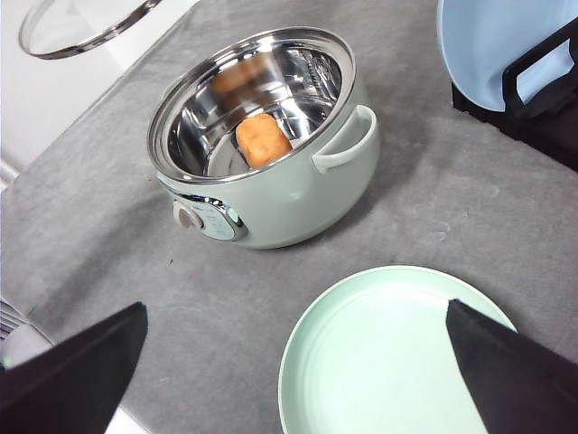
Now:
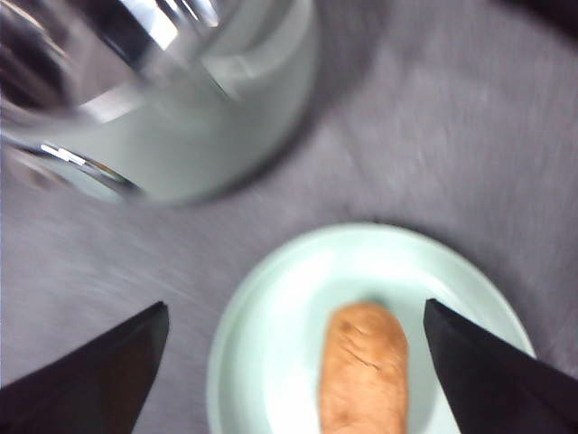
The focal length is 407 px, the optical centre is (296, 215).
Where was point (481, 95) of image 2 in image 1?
[494, 192]
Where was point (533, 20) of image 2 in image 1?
[531, 147]
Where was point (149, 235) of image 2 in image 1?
[241, 272]
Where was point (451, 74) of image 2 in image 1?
[472, 178]
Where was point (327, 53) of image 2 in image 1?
[384, 162]
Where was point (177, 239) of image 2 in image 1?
[262, 276]
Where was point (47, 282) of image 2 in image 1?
[159, 302]
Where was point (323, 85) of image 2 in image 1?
[380, 181]
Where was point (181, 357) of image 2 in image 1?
[255, 360]
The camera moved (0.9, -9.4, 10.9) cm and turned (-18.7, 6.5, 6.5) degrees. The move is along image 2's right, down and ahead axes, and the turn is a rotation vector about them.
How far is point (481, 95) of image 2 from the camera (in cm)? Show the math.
In image 1: (494, 192)
Lens distortion: small
Without the rotation = (494, 192) rotated by (18.7, -6.5, -6.5) degrees = (441, 35)
Shift in y = 35 - 95 = -60 px
Pixels from centre = 35 - 215 = -180 px
Depth = (focal length * move down - pixels from centre * move ahead) / shift = (407 * (-9.4) - (-180) * 10.9) / (-60) = (-3825.8 - (-1962)) / (-60) = -1863.8 / (-60) = 31.1 cm
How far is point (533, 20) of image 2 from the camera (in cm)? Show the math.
In image 1: (531, 147)
Lens distortion: small
Without the rotation = (531, 147) rotated by (18.7, -6.5, -6.5) degrees = (480, -21)
Shift in x = 480 - 533 = -53 px
Pixels from centre = 480 - 296 = 184 px
Depth = (focal length * move right - pixels from centre * move ahead) / shift = (407 * 0.9 - 184 * 10.9) / (-53) = (366.3 - 2005.6) / (-53) = -1639.3 / (-53) = 30.9 cm
